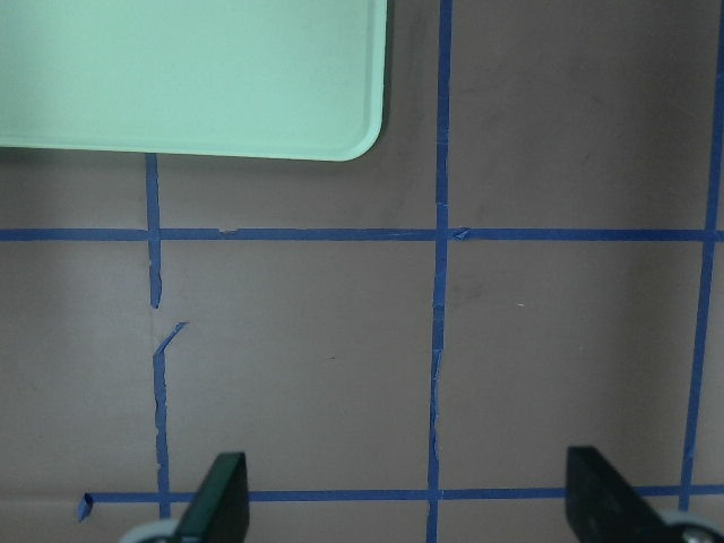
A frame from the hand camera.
Q: Gripper needs to go left or right to reach the pale green rectangular tray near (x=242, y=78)?
A: I'm going with left.
Q: If the hand keeps moving straight where it points, how far until the fingertips are level with the pale green rectangular tray? Measure in millimetres.
A: Estimated 287 mm.
Q: How far up or down in the gripper frame must the TCP shift to be aligned with the pale green rectangular tray? Measure in millimetres.
A: Estimate: 187 mm up.
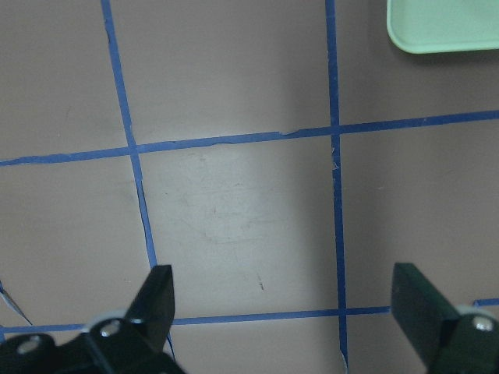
Q: Gripper needs to go left or right to reach the pale green rectangular tray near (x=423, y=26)?
A: I'm going with right.
Q: If the hand keeps moving straight where it points, how far until the fingertips are level with the pale green rectangular tray? Measure in millimetres.
A: Estimated 268 mm.
Q: How far up or down in the gripper frame must the TCP shift to be aligned with the pale green rectangular tray? Measure in millimetres.
A: Estimate: 157 mm up.
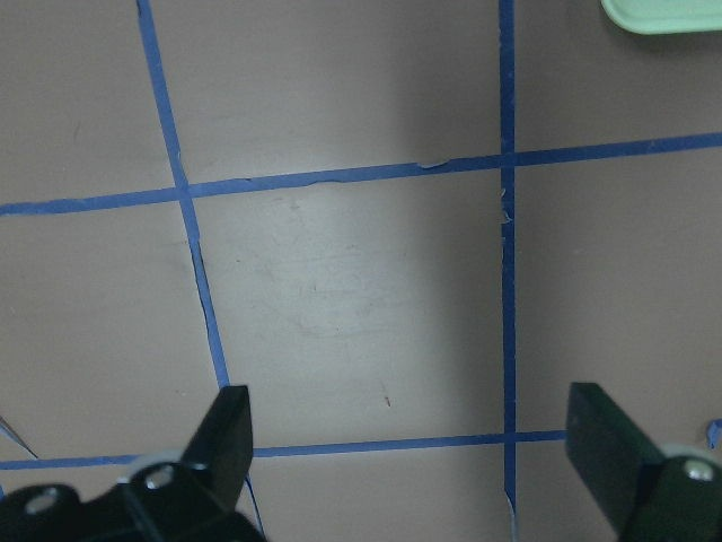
Q: Gripper needs to go left or right to reach the pale green rectangular tray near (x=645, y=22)?
A: I'm going with right.
Q: If the hand keeps moving straight where it points, how far until the fingertips are level with the pale green rectangular tray? Measure in millimetres.
A: Estimated 223 mm.
Q: How far up or down in the gripper frame must the TCP shift to be aligned with the pale green rectangular tray? Measure in millimetres.
A: Estimate: 158 mm up.
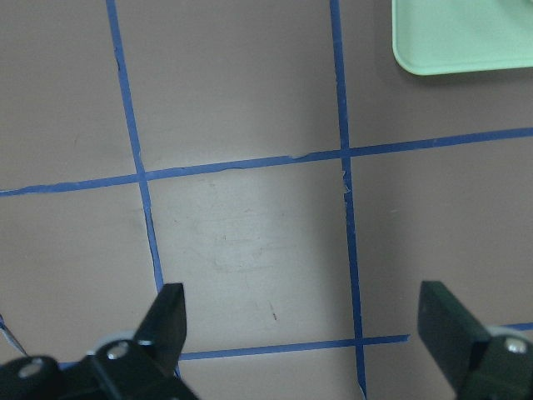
Q: Gripper needs to go left or right to reach the pale green rectangular tray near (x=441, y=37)?
A: I'm going with right.
Q: If the hand keeps moving straight where it points, how far until the fingertips are level with the pale green rectangular tray? Measure in millimetres.
A: Estimated 298 mm.
Q: How far up or down in the gripper frame must the TCP shift to be aligned with the pale green rectangular tray? Measure in millimetres.
A: Estimate: 155 mm up.
